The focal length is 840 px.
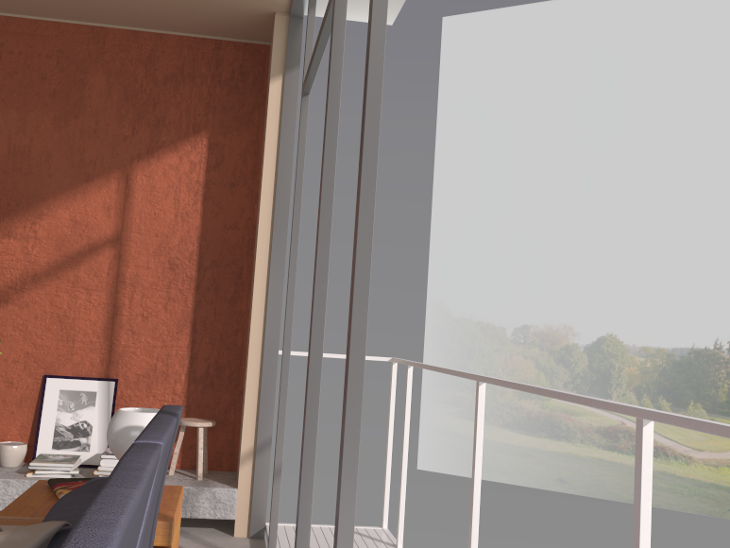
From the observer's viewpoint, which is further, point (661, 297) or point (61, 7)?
point (661, 297)

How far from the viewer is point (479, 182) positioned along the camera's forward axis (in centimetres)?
2278

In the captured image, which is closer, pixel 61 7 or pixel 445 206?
pixel 61 7

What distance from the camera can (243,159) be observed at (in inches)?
221

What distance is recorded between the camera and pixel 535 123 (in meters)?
22.1

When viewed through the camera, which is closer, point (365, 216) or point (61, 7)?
point (365, 216)

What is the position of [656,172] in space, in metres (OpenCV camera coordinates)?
(7.09, -2.47, 20.45)

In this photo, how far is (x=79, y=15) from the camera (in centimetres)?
538

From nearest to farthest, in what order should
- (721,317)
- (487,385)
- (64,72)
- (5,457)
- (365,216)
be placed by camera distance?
(365,216) → (5,457) → (64,72) → (721,317) → (487,385)

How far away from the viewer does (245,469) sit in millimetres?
4931

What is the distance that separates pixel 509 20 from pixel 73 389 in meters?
19.9

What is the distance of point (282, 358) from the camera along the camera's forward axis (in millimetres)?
4012

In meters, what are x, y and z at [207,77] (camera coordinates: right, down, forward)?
(-1.07, -1.33, 5.61)

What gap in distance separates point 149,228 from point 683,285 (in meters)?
17.0

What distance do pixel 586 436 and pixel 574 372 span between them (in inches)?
61.6

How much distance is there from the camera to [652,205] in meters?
20.4

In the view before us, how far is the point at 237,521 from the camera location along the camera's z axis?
16.1ft

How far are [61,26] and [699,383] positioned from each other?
1759cm

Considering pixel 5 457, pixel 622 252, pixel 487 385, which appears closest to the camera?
pixel 5 457

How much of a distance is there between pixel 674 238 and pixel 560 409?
5.01 meters

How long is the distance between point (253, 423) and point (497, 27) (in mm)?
20024

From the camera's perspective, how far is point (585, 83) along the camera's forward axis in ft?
70.7

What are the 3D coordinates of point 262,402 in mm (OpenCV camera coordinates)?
(-606, 751, 4942)
